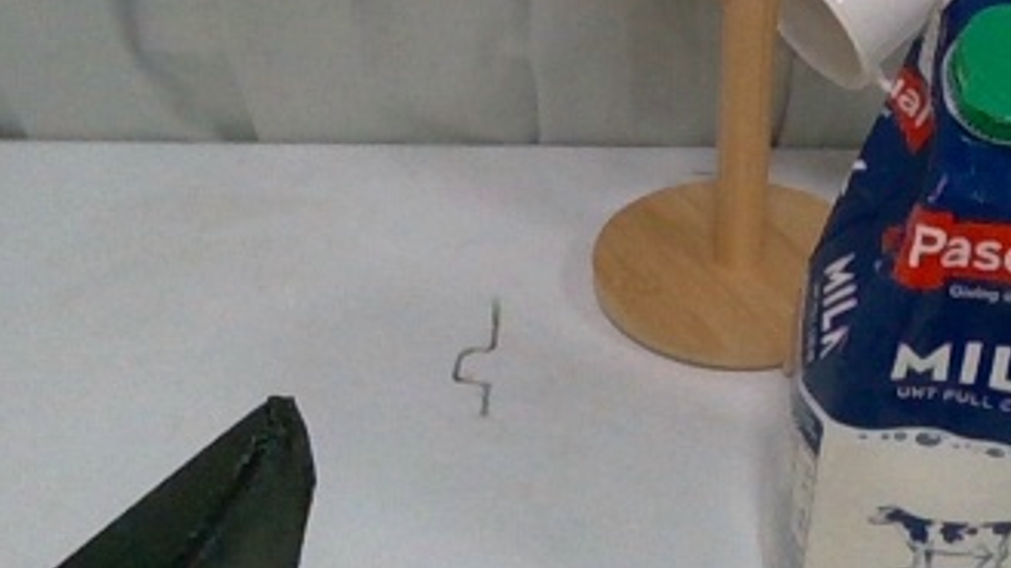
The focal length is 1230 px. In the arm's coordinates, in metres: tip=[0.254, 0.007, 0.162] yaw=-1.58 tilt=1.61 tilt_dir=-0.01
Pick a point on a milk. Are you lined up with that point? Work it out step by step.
Milk: pixel (938, 419)
Where the gripper would land if lowered straight down: below the picture
Offset right in the picture ~ 0.060 m
Offset up in the picture ~ 0.152 m
Picture right, in the arm's axes = (cos(yaw), sin(yaw)) = (cos(-1.58), sin(-1.58)) = (-0.009, -1.000)
Picture up, in the arm's axes = (-sin(yaw), cos(yaw)) = (1.000, -0.009)
Move = offset right * picture right + offset up * picture up = 0.060 * (-0.009, -1.000) + 0.152 * (1.000, -0.009) = (0.151, -0.061) m
Goal = tip + move = (0.254, 0.007) + (0.151, -0.061) = (0.405, -0.054) m
Length of the move = sqrt(0.151**2 + (-0.061)**2) = 0.163 m
Lined up (within 0.02 m)? 0.163 >= 0.02, so no
